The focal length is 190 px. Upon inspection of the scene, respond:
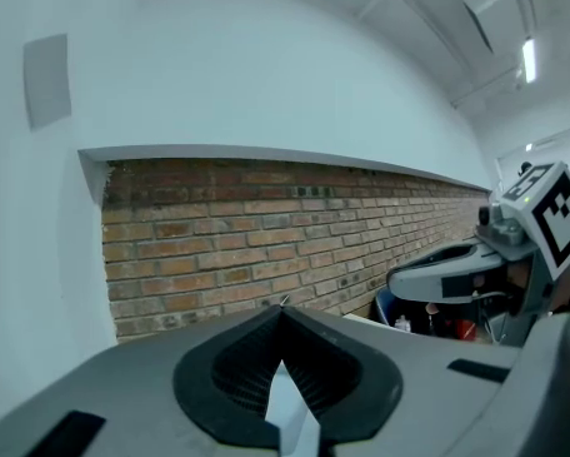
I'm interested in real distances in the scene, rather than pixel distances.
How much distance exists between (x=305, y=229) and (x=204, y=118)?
1.760 feet

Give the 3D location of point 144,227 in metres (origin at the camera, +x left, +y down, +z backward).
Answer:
(0.440, 0.001, -0.506)

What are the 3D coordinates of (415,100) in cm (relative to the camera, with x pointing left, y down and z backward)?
(-110.3, -103.6, -120.5)

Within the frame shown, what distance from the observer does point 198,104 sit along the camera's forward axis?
465 mm

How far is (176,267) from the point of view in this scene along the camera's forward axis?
1.764 feet

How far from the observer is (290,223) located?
2.394ft

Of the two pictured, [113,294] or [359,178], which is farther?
[359,178]

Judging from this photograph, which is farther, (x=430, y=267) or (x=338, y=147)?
(x=338, y=147)

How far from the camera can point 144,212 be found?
0.510 m

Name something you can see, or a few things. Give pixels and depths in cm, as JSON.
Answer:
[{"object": "brick wall", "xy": [246, 236], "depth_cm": 65.0}]

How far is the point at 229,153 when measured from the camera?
562 mm

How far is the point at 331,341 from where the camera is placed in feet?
0.230

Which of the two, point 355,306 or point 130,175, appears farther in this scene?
point 355,306

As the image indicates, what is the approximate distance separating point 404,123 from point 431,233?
0.814m

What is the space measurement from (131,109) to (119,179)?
0.763 feet

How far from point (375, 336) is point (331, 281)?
0.751 meters

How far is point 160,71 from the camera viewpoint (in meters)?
0.411

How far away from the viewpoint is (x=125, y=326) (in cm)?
44.1
